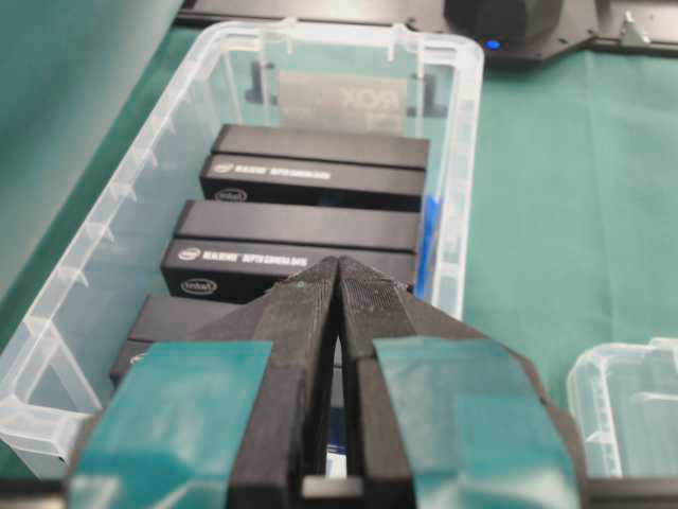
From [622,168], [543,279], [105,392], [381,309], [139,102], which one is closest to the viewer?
[381,309]

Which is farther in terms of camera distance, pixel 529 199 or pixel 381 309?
pixel 529 199

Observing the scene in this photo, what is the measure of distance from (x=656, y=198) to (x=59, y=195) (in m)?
0.487

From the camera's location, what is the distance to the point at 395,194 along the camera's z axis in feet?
1.308

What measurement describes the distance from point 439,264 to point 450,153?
78 millimetres

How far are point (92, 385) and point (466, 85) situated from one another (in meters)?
0.267

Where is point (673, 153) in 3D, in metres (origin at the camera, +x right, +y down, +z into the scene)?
(0.302, -0.084, 0.585)

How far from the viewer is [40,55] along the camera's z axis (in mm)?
524

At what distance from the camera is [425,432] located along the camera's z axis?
69 millimetres

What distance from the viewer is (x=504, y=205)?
0.549 m

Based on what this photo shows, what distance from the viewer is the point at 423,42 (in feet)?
1.413

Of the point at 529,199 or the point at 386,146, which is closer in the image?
the point at 386,146

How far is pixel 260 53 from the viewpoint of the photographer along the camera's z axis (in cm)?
45.2

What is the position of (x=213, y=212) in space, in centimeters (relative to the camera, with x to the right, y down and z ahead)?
(-6.6, -2.2, 39.1)

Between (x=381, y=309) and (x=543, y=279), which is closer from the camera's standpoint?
(x=381, y=309)

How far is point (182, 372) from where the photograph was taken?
8.0cm

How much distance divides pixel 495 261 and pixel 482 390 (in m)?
0.446

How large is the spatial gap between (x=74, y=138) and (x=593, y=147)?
1.473 ft

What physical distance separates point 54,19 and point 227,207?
0.268m

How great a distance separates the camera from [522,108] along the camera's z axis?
0.634 m

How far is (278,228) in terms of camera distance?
38.1 centimetres

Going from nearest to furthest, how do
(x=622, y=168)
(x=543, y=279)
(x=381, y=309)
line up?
(x=381, y=309) < (x=543, y=279) < (x=622, y=168)

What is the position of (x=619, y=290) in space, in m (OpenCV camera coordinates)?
(0.211, 0.029, 0.487)
